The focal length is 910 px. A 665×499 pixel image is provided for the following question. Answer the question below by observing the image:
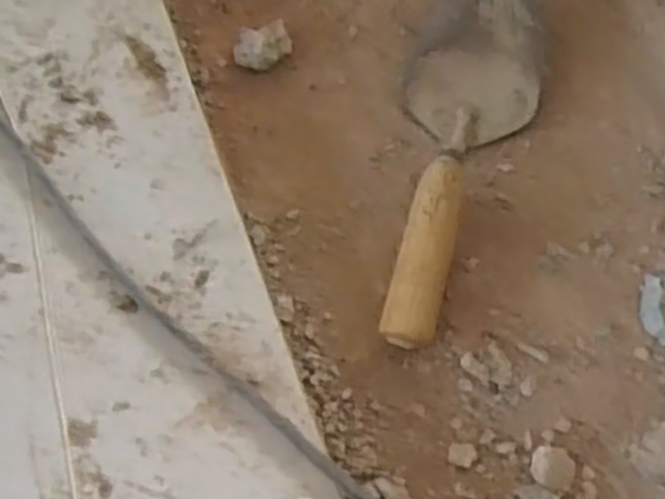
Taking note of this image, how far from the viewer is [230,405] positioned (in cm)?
54.3

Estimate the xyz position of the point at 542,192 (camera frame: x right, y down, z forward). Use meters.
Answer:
(0.143, -0.039, 0.618)

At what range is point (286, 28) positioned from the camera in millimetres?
678

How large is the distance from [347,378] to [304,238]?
10.3 centimetres

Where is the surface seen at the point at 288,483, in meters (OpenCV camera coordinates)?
(-0.025, 0.134, 0.523)

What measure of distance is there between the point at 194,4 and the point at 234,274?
239 mm

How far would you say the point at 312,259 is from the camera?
0.61 meters

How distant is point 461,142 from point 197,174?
183mm

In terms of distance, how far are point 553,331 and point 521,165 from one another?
0.12 m

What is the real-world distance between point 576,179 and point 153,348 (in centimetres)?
30.4

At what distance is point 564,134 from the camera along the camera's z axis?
0.64 m

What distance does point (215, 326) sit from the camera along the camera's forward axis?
1.850ft

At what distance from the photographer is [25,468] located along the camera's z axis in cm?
53.7

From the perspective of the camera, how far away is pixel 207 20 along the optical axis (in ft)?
2.26

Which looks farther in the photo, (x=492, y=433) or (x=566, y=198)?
(x=566, y=198)

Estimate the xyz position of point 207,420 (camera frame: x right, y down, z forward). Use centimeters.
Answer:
(-7.4, 10.2, 54.0)

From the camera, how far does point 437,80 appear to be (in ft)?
2.11

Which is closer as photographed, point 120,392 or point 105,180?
point 120,392

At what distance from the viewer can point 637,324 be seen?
57.4cm

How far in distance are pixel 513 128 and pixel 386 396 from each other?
209 millimetres

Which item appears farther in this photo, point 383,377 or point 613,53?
point 613,53
